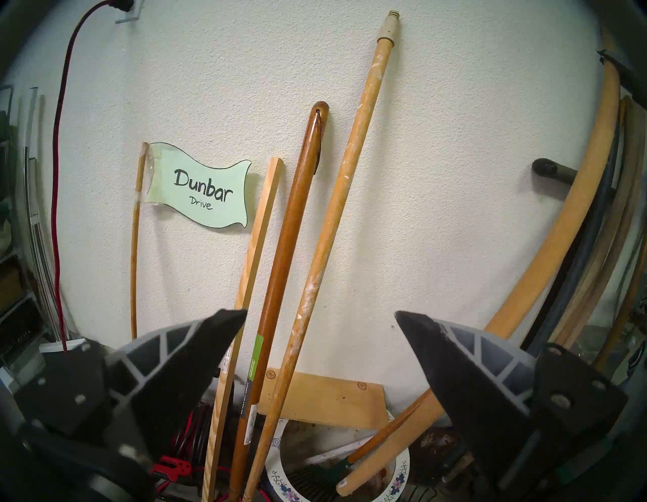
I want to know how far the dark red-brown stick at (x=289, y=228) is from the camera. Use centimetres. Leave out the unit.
41.5
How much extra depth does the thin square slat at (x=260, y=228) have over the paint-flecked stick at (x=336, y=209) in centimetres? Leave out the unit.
6.8
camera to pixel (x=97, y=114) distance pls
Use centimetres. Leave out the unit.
42.8
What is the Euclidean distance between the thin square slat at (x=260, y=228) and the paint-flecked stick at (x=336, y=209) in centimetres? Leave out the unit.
15.2
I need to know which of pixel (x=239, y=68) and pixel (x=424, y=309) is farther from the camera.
pixel (x=424, y=309)
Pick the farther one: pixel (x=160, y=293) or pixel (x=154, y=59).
pixel (x=160, y=293)
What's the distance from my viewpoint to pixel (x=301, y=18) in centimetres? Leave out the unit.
36.2
